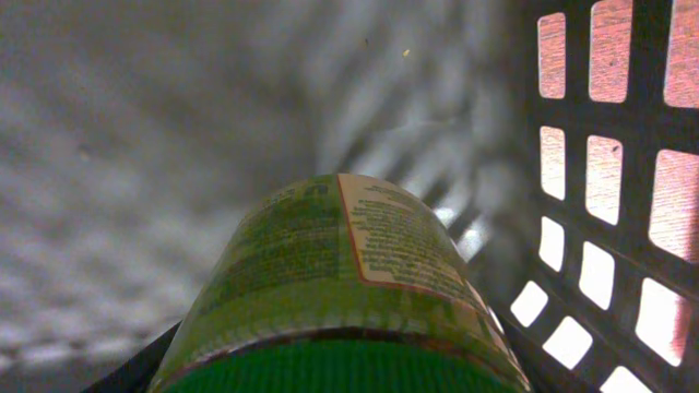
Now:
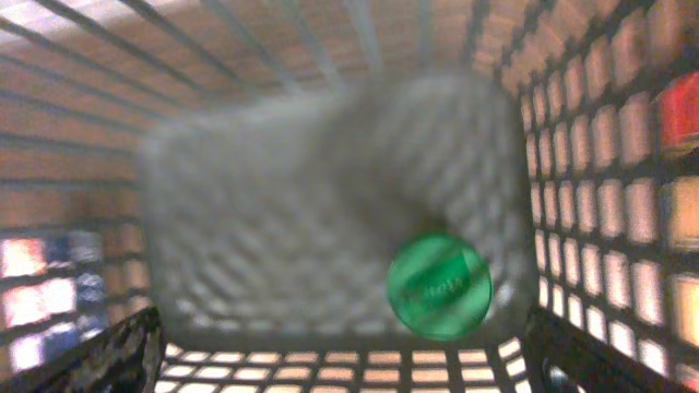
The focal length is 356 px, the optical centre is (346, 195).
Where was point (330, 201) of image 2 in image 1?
[101, 106]
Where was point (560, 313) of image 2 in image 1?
[600, 297]
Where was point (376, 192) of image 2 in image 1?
[196, 74]
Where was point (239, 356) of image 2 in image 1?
out of view
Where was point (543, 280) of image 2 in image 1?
[550, 220]
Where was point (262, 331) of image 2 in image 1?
[55, 362]
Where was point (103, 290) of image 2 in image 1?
out of view
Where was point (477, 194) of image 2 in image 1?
[414, 54]
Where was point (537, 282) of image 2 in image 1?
[533, 219]
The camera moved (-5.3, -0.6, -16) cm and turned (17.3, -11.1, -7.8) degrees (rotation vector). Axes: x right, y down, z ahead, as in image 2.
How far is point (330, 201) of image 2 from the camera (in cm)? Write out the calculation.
In image 1: (101, 106)
Lens distortion: small
Corrected for the turn = (101, 106) rotated by (-17.3, 11.1, 7.8) degrees = (204, 195)
Shift in x = 204 − 330 = -126 px
Pixels from centre = 204 − 346 = -142 px
Depth = (focal length × move right − pixels from centre × move ahead) ÷ shift = (356 × (-5.3) − (-142) × (-16)) ÷ (-126) = (-1886.8 − 2272) ÷ (-126) = -4158.8 ÷ (-126) = 33.0 cm
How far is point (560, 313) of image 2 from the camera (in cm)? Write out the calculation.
In image 1: (600, 297)
Lens distortion: small
Corrected for the turn = (600, 297) rotated by (-17.3, 11.1, 7.8) degrees = (757, 524)
Shift in y = 524 − 313 = 211 px
Pixels from centre = 524 − 195 = 329 px
Depth = (focal length × move down − pixels from centre × move ahead) ÷ shift = (356 × (-0.6) − 329 × (-16)) ÷ 211 = (-213.6 − (-5264)) ÷ 211 = 5050.4 ÷ 211 = 23.9 cm
